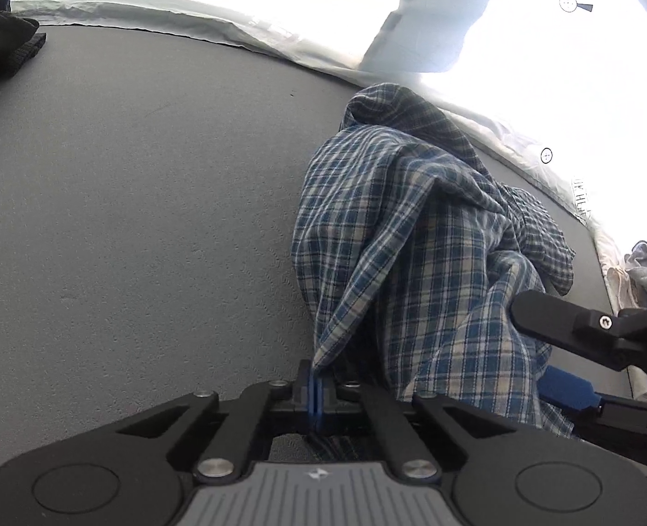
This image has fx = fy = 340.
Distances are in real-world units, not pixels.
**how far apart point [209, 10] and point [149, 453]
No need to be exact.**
Approximately 461 millimeters.

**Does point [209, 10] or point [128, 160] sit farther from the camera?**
Point [209, 10].

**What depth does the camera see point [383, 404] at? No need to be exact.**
Approximately 89 millimeters.

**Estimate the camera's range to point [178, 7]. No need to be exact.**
Approximately 319 millimeters.

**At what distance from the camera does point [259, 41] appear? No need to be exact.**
Approximately 345 millimeters.

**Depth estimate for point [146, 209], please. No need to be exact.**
Approximately 205 millimeters.

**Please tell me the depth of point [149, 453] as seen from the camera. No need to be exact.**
Approximately 58 millimeters.

